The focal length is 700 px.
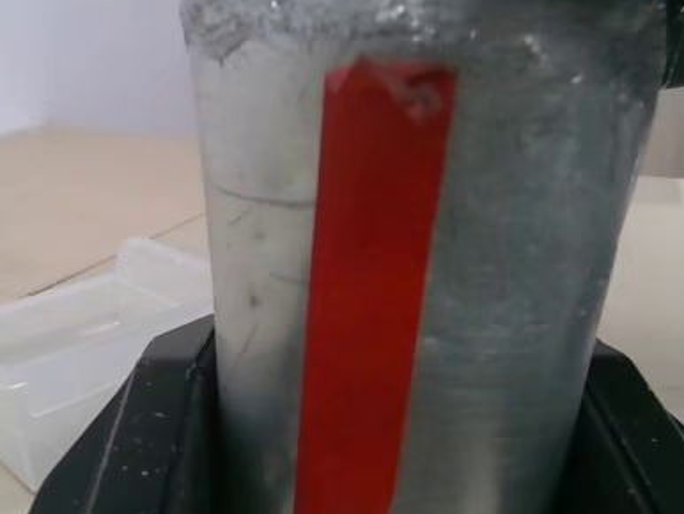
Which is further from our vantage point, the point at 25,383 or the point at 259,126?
the point at 25,383

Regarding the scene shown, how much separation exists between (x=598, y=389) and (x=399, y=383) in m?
0.025

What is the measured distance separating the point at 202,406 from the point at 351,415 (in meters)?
0.018

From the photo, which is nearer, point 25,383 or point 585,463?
point 585,463

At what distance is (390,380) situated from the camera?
0.203 feet

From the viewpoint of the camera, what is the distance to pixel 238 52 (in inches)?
2.41

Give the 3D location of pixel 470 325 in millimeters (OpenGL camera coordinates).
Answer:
(11, -6, -61)

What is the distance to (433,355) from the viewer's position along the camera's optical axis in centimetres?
6.1

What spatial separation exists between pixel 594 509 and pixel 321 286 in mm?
36

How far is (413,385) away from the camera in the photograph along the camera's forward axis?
6.2 centimetres

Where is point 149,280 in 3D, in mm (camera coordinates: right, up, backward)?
(-80, -10, -289)

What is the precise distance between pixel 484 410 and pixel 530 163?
2.2 cm

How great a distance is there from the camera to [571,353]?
0.066 meters

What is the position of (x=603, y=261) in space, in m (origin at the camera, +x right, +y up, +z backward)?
(0.024, -0.001, -0.065)

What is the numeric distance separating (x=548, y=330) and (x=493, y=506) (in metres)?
0.019

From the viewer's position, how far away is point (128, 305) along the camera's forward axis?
301mm

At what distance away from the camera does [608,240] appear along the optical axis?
0.212ft

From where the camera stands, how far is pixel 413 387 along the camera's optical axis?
0.204 feet

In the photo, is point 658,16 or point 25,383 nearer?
point 658,16

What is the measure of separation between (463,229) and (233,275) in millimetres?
22

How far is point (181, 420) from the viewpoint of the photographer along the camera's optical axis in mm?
67
